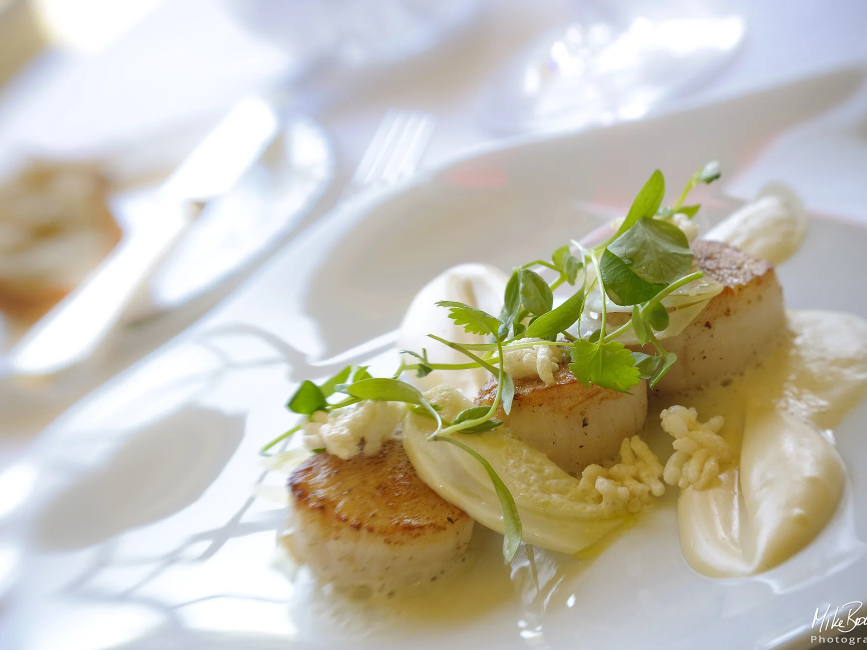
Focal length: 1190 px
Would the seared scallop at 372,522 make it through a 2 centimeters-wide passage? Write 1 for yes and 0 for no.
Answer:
0
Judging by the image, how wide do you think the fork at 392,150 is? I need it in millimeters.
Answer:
Approx. 20 millimeters
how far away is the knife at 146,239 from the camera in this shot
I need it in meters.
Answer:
Approx. 0.412 meters
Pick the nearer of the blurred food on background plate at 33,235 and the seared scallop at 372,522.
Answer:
The seared scallop
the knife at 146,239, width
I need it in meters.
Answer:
Approx. 0.022 meters
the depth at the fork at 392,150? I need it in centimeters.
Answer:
Approx. 45.2 centimeters
